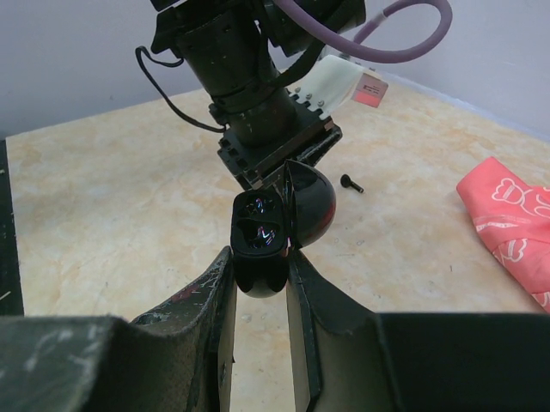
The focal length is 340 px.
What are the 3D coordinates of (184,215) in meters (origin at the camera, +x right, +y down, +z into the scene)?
(-0.106, 0.008, 0.395)

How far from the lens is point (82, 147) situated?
1.708ft

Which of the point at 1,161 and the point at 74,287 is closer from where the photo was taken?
the point at 74,287

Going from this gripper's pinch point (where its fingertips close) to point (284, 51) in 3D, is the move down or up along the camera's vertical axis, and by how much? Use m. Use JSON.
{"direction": "up", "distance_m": 0.127}

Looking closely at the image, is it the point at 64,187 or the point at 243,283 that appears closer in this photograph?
the point at 243,283

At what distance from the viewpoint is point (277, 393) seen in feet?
0.806

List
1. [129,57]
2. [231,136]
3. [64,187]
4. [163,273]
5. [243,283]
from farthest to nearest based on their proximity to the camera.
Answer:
[129,57] → [64,187] → [163,273] → [231,136] → [243,283]

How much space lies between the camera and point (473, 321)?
0.034 metres

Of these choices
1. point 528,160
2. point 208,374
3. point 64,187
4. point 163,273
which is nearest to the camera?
point 208,374

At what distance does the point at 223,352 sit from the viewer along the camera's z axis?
0.316ft

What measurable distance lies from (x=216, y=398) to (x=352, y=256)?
0.277 metres

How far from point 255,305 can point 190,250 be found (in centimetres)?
9.8

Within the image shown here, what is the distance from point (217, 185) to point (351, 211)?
174 mm

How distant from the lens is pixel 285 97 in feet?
0.862

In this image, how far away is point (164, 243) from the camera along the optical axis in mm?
363

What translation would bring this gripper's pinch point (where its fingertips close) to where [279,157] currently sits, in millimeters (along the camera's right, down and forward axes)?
(8, -62, 125)

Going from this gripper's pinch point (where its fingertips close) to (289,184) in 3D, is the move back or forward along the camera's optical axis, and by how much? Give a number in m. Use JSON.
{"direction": "back", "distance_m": 0.019}

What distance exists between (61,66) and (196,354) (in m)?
0.710

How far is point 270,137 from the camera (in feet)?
0.890

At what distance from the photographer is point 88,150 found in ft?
1.685

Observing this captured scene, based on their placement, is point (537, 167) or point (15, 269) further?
point (537, 167)

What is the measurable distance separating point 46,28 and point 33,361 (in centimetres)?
71.3

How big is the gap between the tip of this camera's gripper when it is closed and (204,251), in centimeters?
21.7

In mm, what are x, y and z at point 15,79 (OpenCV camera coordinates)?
(-447, -223, 573)

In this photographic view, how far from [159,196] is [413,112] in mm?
457

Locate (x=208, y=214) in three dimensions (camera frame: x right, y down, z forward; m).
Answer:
(-0.078, 0.006, 0.397)

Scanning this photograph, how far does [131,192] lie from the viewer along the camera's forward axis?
431 millimetres
